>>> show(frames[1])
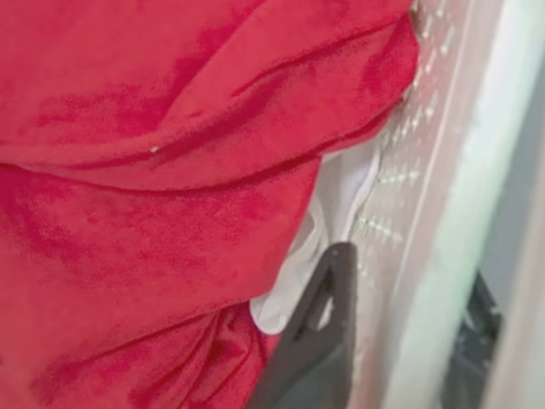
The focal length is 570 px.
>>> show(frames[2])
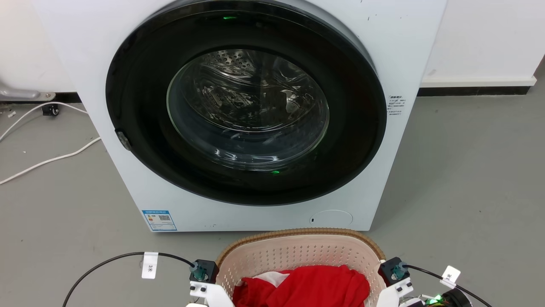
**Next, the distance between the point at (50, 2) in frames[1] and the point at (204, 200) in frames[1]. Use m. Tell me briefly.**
Estimated: 0.081 m.

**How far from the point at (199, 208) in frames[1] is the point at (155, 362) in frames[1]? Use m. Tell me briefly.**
Straight line: 0.054 m.

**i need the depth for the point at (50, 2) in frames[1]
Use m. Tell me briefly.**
Maybe 0.207 m.

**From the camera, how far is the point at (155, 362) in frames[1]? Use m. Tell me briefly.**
About 0.201 m.

